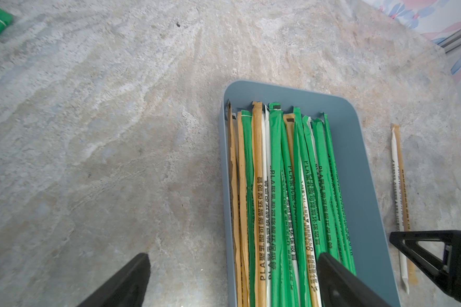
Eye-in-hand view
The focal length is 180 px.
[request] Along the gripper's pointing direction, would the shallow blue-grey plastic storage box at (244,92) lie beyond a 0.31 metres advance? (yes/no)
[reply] no
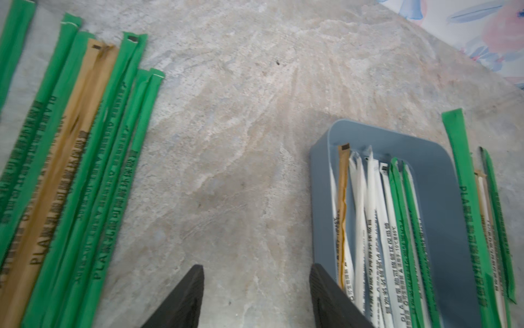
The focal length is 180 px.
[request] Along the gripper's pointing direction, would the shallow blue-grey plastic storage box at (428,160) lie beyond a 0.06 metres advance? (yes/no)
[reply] yes
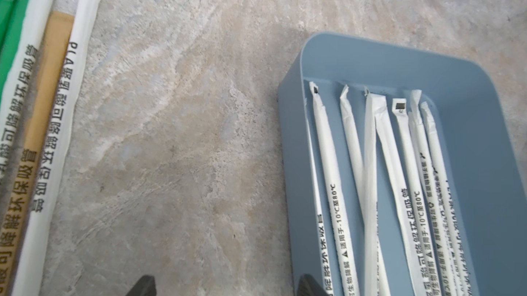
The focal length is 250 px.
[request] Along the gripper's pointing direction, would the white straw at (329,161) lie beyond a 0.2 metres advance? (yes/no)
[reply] no
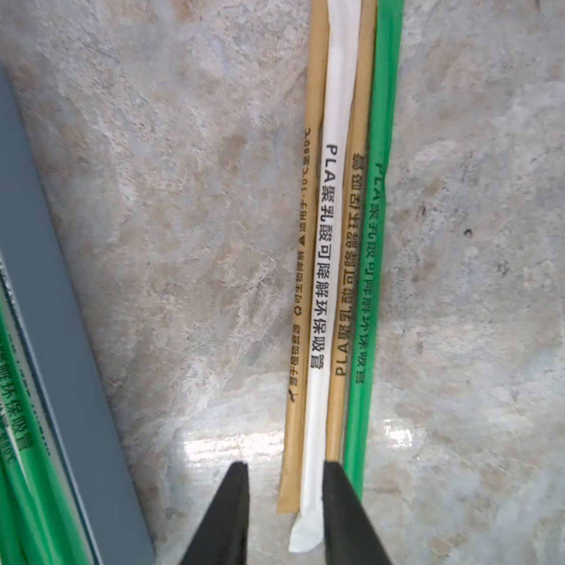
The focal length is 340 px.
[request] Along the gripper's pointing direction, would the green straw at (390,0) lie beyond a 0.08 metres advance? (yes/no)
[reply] yes
